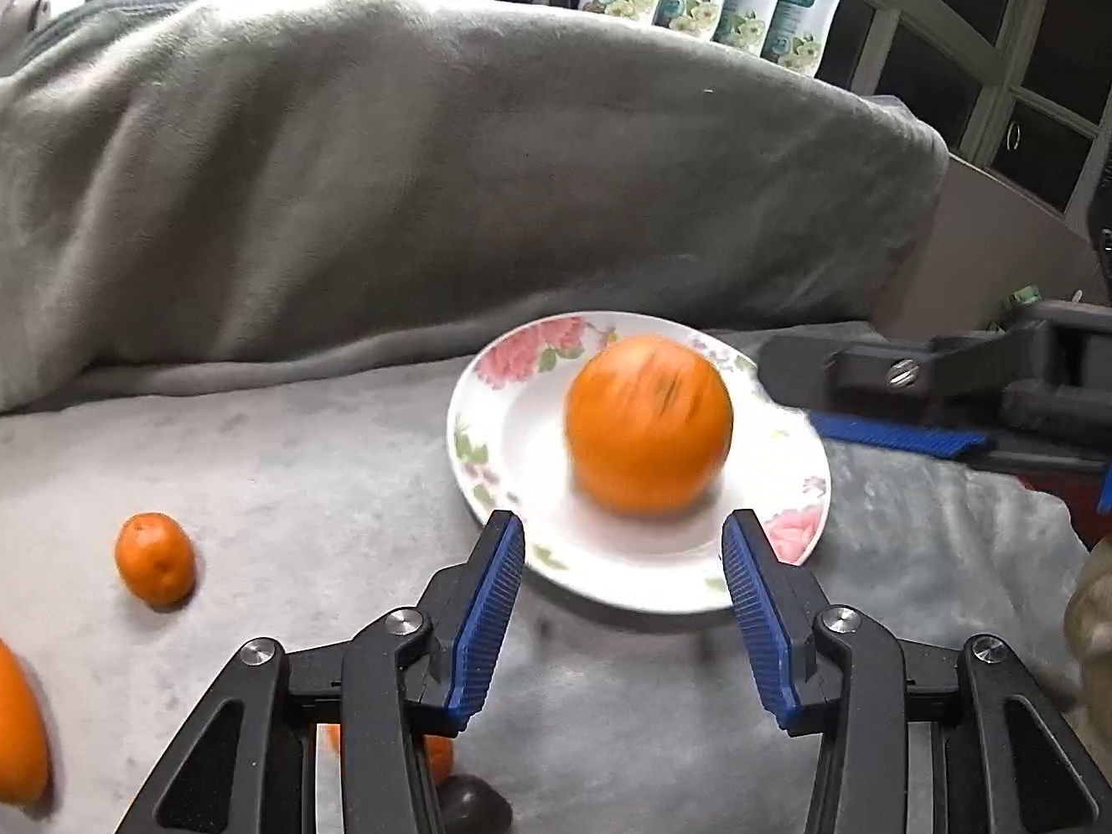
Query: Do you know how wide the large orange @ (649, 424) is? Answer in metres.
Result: 0.069 metres
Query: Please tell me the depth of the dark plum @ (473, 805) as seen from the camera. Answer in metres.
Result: 0.109 metres
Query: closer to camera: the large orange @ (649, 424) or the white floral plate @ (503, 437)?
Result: the large orange
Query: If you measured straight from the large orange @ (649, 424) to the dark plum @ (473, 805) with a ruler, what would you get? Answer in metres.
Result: 0.148 metres
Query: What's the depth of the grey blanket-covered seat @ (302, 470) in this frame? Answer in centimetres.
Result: 20.0 centimetres
